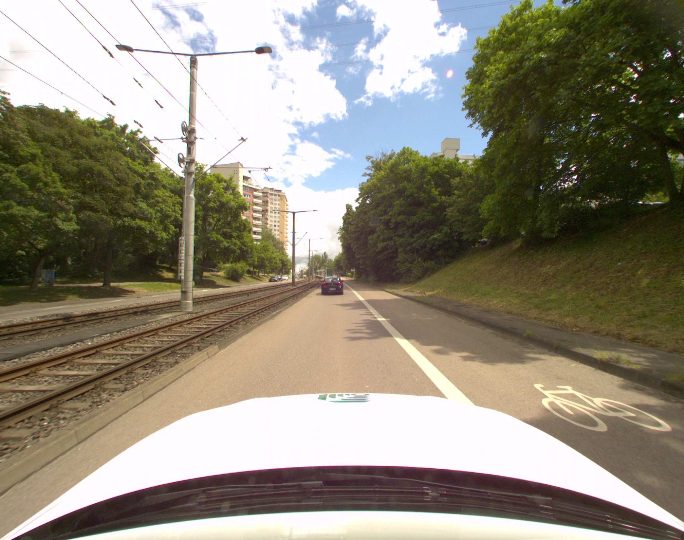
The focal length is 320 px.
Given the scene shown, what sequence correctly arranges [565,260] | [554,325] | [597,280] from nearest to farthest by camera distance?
[554,325] < [597,280] < [565,260]

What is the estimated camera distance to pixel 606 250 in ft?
40.2

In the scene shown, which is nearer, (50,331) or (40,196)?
(50,331)

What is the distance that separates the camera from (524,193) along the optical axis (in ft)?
63.8

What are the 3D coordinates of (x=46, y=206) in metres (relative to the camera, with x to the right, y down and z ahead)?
(-14.76, -3.10, 15.74)

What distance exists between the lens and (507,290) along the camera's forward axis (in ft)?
46.0

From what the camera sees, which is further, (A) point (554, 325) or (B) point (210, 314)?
(B) point (210, 314)

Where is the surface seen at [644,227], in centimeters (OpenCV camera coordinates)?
(1159, -160, 1228)

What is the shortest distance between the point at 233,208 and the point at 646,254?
3965 cm

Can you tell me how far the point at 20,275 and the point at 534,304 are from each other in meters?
37.5

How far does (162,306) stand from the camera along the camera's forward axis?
617 inches

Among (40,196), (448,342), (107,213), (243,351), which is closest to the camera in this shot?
(243,351)

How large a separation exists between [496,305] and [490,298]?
1601 millimetres

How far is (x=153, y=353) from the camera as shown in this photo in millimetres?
5702

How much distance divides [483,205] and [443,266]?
36.9ft

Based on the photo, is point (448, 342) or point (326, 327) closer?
point (448, 342)

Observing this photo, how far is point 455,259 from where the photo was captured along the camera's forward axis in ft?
100

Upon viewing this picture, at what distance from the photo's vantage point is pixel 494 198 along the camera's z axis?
18949 millimetres

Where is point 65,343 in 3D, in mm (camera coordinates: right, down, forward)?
(-6020, 1574, 6848)

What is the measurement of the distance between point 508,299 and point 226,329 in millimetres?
10298

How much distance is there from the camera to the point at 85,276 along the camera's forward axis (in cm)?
3327

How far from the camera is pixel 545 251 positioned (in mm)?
16891

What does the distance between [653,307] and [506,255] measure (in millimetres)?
14348
